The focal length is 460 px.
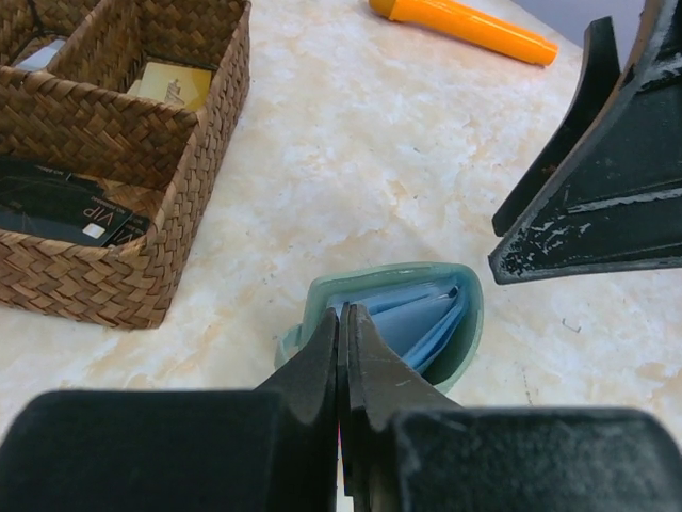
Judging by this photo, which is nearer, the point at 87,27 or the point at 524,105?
the point at 87,27

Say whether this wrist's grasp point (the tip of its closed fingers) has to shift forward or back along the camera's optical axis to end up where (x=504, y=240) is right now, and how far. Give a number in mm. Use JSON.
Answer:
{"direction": "forward", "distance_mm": 26}

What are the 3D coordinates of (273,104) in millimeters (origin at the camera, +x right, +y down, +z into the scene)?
(-61, -137, 417)

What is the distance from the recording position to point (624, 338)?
348 mm

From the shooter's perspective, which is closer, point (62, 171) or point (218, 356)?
point (218, 356)

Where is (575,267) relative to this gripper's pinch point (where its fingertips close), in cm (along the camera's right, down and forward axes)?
(8.3, -1.5, 1.7)

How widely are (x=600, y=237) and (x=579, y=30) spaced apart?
0.620 m

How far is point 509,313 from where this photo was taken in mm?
340

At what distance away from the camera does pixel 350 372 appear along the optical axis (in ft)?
0.314

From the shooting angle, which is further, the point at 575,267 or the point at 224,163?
the point at 224,163

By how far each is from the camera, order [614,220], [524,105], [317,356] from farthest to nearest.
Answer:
[524,105] → [614,220] → [317,356]

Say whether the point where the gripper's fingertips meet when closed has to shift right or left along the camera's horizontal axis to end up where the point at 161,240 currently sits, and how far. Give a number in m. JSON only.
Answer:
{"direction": "left", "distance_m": 0.094}

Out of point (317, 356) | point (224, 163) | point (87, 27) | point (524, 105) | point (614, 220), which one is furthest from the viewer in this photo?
point (524, 105)

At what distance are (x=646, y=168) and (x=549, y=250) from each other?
0.134ft

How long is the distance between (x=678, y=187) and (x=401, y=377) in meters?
0.120

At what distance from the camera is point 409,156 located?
1.367 feet

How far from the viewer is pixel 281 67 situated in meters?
0.451

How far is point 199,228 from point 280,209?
61mm

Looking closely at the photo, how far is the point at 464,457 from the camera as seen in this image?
3.2cm

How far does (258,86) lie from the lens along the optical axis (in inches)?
16.83

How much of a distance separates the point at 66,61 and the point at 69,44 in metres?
0.011

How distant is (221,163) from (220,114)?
0.044 meters

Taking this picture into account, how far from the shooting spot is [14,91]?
27.3cm

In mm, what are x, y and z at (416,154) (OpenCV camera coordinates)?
(69, -93, 420)

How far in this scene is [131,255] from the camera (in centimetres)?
21.8

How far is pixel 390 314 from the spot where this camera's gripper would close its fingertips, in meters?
0.058

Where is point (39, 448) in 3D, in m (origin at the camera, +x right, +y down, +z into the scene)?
(-0.021, 0.014, 0.032)
